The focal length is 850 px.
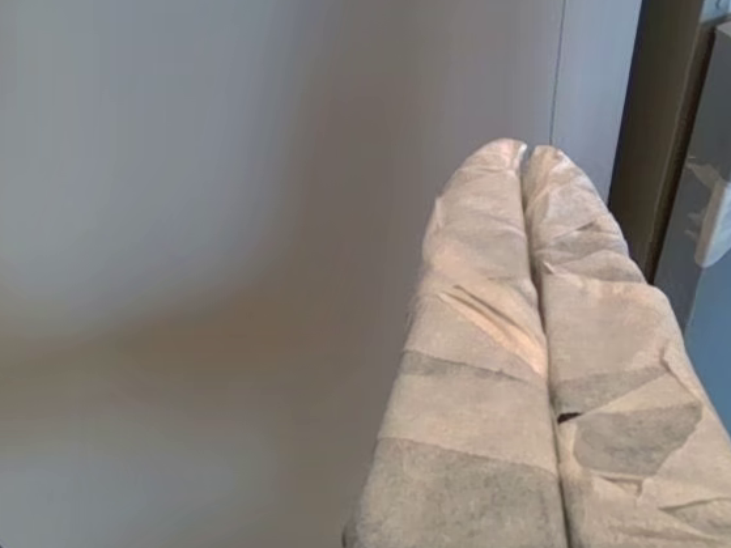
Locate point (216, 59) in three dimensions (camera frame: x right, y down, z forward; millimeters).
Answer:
(-79, -115, 456)

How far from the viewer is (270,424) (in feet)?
2.345

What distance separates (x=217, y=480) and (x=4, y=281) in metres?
0.305

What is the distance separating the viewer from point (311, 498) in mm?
834

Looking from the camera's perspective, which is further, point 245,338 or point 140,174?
point 245,338

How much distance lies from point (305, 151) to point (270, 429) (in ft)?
0.929

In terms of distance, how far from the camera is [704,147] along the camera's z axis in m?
0.626

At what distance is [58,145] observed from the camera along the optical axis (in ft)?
1.481

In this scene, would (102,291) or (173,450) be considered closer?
(102,291)

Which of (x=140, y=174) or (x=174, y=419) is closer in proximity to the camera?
(x=140, y=174)

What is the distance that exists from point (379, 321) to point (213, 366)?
134mm

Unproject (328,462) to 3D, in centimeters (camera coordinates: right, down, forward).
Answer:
(-3.2, 17.1, 80.2)

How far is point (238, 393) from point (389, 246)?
16.3 cm

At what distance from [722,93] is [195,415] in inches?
17.92

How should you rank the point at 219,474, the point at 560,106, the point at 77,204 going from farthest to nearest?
the point at 219,474 → the point at 560,106 → the point at 77,204

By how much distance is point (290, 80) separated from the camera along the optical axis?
486 mm

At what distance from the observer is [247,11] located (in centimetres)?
44.3

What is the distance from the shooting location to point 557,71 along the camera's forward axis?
1.896ft

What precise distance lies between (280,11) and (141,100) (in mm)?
86

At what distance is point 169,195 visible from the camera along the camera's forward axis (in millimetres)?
507

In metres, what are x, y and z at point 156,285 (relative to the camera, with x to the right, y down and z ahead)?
(-0.130, 0.006, 0.552)

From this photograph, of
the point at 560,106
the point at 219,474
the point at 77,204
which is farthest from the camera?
the point at 219,474

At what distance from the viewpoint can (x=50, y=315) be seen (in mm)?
533
